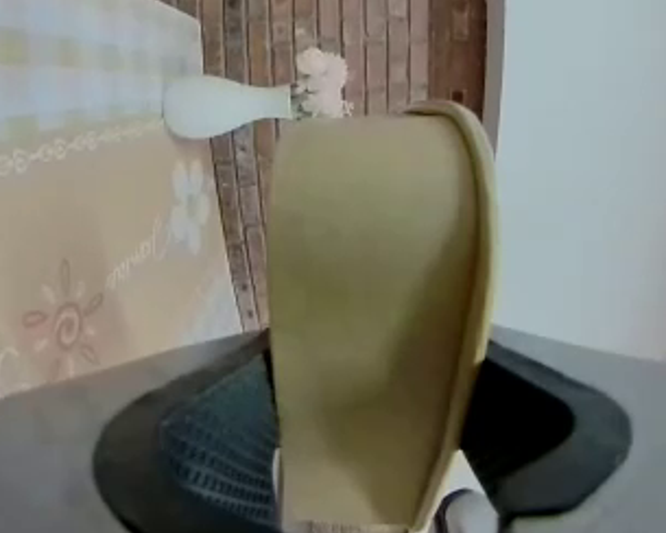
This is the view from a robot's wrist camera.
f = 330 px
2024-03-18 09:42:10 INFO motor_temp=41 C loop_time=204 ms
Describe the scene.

Two dark gripper fingers are at the bottom of the view, with a large tan object with a raised, curved rim between them. Behind it are a brick-patterned surface, a pale peach and checked surface with flower and sun designs, and a white vase with pale flowers. The background appears turned on its side, with a plain pale area on the right.

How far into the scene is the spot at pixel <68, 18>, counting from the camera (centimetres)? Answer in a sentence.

The range from the camera to the spot at pixel <68, 18> is 21.5cm.

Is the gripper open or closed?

Partly open, around an object

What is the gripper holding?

It appears to be holding a smooth tan object with a raised, curved rim.

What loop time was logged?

The logged loop time was 204 ms.

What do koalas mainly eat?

Eucalyptus leaves

